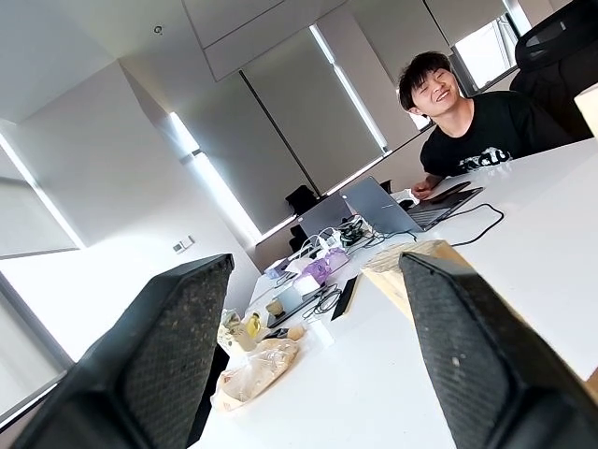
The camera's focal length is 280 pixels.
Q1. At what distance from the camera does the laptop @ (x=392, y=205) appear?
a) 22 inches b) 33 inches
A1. b

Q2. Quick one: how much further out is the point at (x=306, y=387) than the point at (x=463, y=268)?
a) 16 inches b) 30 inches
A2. a

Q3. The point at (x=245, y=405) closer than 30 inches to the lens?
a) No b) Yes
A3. b

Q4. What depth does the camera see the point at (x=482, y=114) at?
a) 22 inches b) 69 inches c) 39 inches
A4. c

